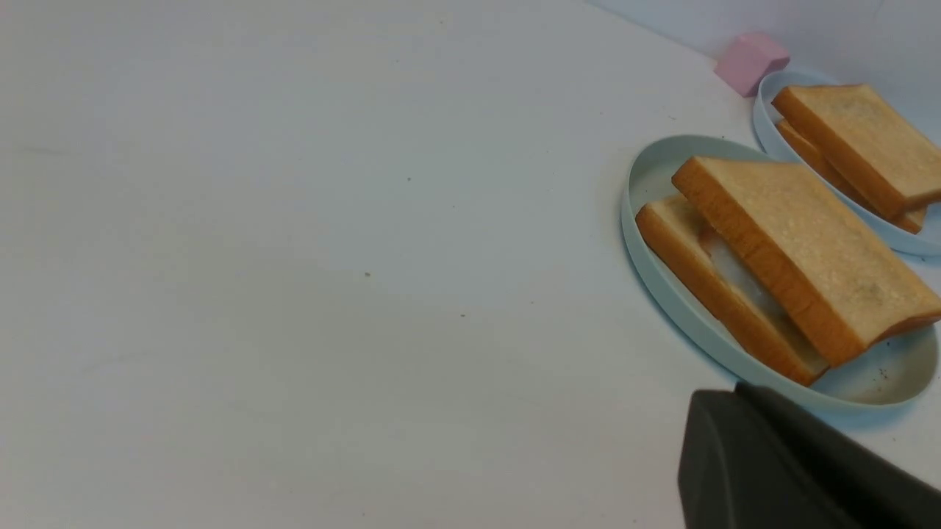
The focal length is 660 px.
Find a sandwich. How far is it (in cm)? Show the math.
Pixel: (779, 259)
Endpoints: (682, 166), (867, 348)
Size in the image = √((867 − 682)² + (348 − 166)²) = 260 px
Physical size ≈ 11.1 cm
Distance = focal length × physical size ÷ size in the image = 660 × 11.1 ÷ 260 = 28.2 cm
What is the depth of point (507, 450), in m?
0.23
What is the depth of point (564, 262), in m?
0.31
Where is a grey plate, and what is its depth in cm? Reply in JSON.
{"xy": [886, 377], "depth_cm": 33.6}
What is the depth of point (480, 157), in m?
0.34
